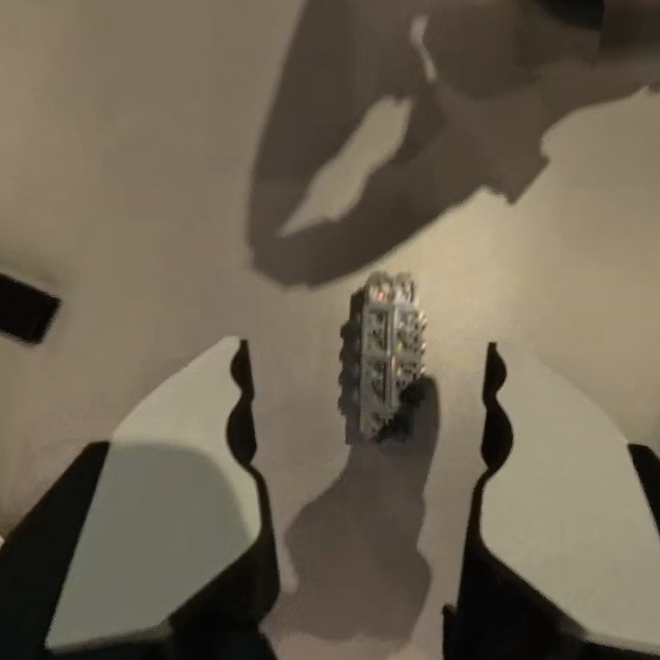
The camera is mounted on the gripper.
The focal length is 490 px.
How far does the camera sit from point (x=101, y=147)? About 17.8 centimetres.
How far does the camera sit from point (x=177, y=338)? About 17.1 centimetres.
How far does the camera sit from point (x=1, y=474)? About 16.2 centimetres.
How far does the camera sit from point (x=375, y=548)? About 16.5 centimetres.
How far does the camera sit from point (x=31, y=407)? About 16.6 centimetres.
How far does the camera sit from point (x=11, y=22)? About 18.1 centimetres.
